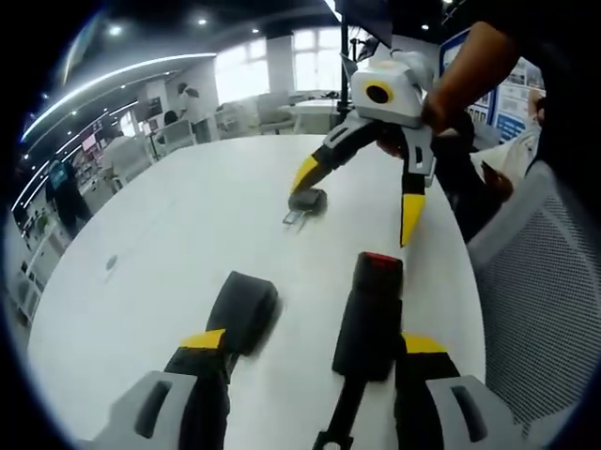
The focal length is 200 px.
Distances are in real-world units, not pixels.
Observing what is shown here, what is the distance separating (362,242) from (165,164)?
845 millimetres

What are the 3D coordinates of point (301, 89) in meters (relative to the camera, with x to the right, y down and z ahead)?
(-0.156, -3.448, 3.557)

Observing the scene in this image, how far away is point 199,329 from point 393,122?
0.305 meters

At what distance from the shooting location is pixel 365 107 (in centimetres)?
17.2

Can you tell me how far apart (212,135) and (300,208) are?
4156mm

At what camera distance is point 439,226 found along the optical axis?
27.0cm

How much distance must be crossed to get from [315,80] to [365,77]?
15.323 feet

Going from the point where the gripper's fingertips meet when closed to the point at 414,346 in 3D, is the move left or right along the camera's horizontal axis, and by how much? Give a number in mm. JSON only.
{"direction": "right", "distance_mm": 50}

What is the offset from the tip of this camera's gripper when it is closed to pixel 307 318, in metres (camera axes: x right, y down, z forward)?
(-0.005, 0.018, 0.070)

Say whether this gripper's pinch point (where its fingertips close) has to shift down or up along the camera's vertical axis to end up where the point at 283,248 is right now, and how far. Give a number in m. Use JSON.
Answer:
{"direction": "up", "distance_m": 0.048}

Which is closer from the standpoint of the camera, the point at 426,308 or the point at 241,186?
the point at 426,308

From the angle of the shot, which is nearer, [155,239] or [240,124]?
[155,239]

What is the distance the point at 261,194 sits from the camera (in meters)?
0.358

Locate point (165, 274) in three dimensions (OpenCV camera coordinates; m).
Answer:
(-0.206, 0.048, 0.230)

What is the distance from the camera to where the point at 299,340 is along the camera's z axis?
6.66 inches

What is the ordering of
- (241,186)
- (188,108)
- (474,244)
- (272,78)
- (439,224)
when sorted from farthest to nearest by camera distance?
(272,78) > (188,108) > (241,186) > (439,224) > (474,244)

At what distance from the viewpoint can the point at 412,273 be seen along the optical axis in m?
0.214

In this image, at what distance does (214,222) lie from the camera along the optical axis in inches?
12.02

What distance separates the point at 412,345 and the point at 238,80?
520.8 centimetres

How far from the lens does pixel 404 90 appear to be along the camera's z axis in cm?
12.4

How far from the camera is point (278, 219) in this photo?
29.9 cm

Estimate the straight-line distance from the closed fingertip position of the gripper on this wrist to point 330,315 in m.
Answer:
0.075

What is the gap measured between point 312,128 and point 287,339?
2.437 metres

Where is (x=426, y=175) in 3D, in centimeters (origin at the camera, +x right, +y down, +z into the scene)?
(11.3, -6.3, 15.9)

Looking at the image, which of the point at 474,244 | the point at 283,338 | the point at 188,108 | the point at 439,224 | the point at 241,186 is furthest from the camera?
the point at 188,108

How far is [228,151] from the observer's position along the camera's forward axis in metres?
0.596

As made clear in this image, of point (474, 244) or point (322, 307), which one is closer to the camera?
point (322, 307)
